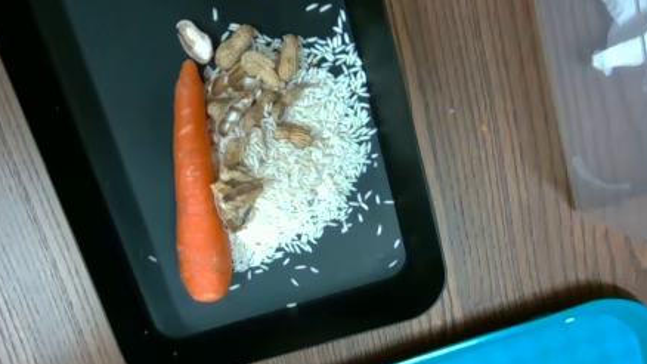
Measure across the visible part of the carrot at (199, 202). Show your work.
Physical size ≈ 13.4 cm
Edge pixels: (185, 61), (209, 301)
Size in pixels = √((209 − 185)² + (301 − 61)²) = 241 px
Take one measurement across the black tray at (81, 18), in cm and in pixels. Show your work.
Physical size ≈ 19.2 cm
Edge pixels: (53, 179), (402, 84)
Size in pixels = √((402 − 53)² + (179 − 84)²) = 362 px
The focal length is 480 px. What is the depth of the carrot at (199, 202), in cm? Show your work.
Depth = focal length × physical size ÷ size in pixels = 480 × 13.4 ÷ 241 = 26.7 cm
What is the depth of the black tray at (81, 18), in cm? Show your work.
Depth = focal length × physical size ÷ size in pixels = 480 × 19.2 ÷ 362 = 25.5 cm
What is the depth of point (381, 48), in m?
0.249
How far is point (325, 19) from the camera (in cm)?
26.5
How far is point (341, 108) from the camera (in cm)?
27.3
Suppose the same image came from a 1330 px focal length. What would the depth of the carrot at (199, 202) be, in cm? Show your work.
Depth = focal length × physical size ÷ size in pixels = 1330 × 13.4 ÷ 241 = 74.0 cm
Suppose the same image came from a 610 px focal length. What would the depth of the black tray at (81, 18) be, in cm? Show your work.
Depth = focal length × physical size ÷ size in pixels = 610 × 19.2 ÷ 362 = 32.4 cm
